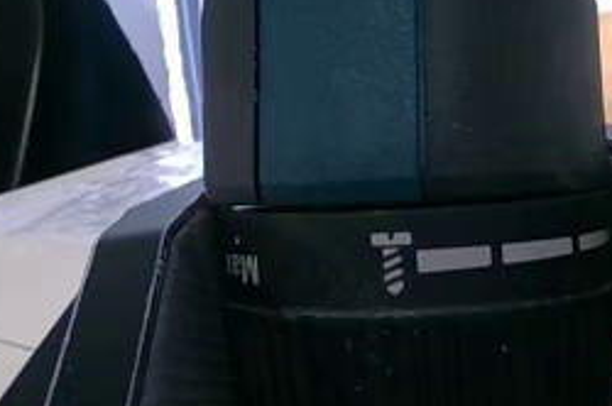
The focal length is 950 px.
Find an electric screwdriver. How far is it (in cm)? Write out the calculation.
Pixel: (405, 123)
Opposite edges: (206, 81), (597, 54)
Apparent size = √((597 − 206)² + (81 − 54)²) = 392 px
Actual size ≈ 3.5 cm
Depth = focal length × actual size / apparent size = 950 × 3.5 / 392 = 8.5 cm
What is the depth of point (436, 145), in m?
0.079
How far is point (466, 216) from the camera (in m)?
0.079
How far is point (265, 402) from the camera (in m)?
0.084
